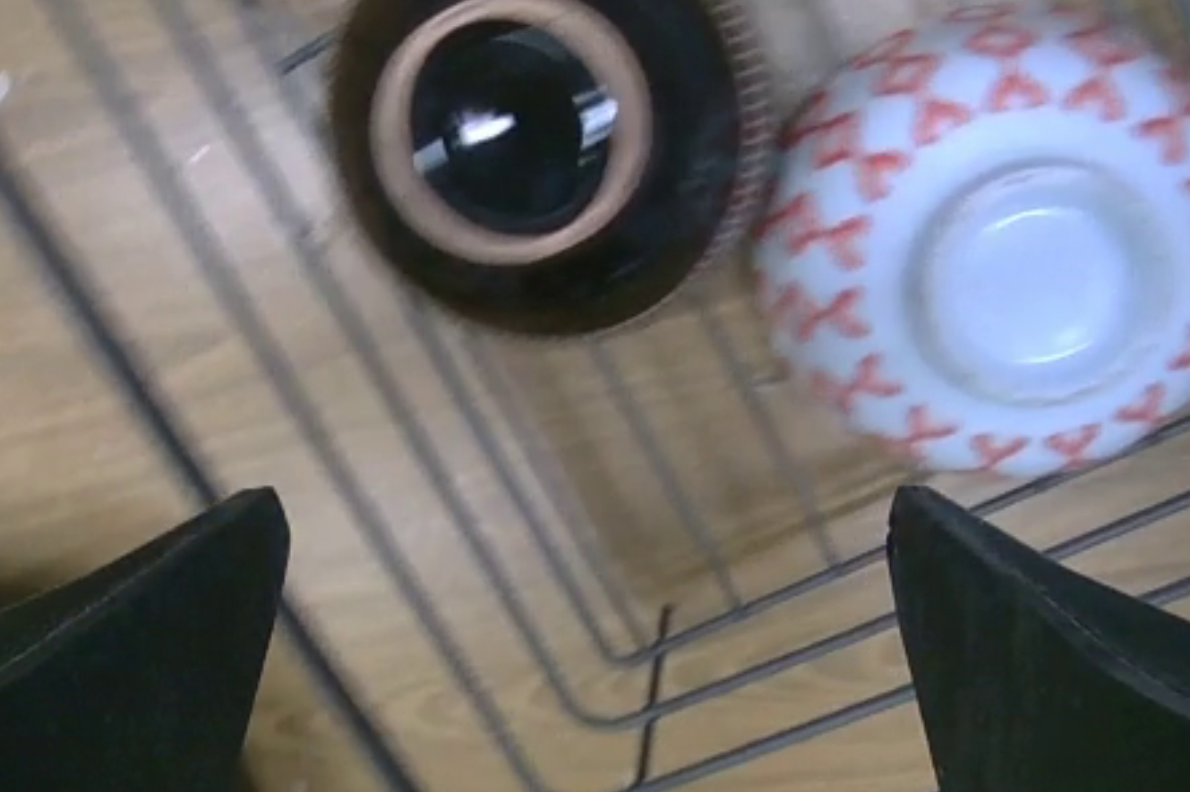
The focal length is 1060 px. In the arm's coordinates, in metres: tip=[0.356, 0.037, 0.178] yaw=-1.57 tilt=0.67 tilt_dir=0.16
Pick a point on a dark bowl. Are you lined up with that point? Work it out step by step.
Dark bowl: at (549, 114)
Spot straight below the gripper: (677, 328)
Gap right in the picture ≈ -0.018 m
Gap up in the picture ≈ 0.058 m
Picture right, in the arm's axes = (cos(yaw), sin(yaw)) = (cos(-1.57), sin(-1.57)) = (0.001, -1.000)
Picture up, in the arm's axes = (-sin(yaw), cos(yaw)) = (1.000, 0.001)
Move = gap right × picture right + gap up × picture up = -0.018 × (0.001, -1.000) + 0.058 × (1.000, 0.001) = (0.058, 0.018) m
Goal = tip + move = (0.356, 0.037) + (0.058, 0.018) = (0.414, 0.055) m
Length of the move = √(0.058² + 0.018²) = 0.061 m
Lined up (within 0.02 m)? 0.061 ≥ 0.02, so no
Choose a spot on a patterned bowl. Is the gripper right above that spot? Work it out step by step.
Patterned bowl: at (1008, 242)
Spot straight below the gripper: (677, 328)
Gap right in the picture ≈ 0.076 m
Gap up in the picture ≈ 0.031 m
Picture right, in the arm's axes = (cos(yaw), sin(yaw)) = (cos(-1.57), sin(-1.57)) = (0.001, -1.000)
Picture up, in the arm's axes = (-sin(yaw), cos(yaw)) = (1.000, 0.001)
Move = gap right × picture right + gap up × picture up = 0.076 × (0.001, -1.000) + 0.031 × (1.000, 0.001) = (0.031, -0.076) m
Goal = tip + move = (0.356, 0.037) + (0.031, -0.076) = (0.387, -0.039) m
Length of the move = √(0.031² + (-0.076)²) = 0.082 m
Lined up (within 0.02 m)? 0.082 ≥ 0.02, so no
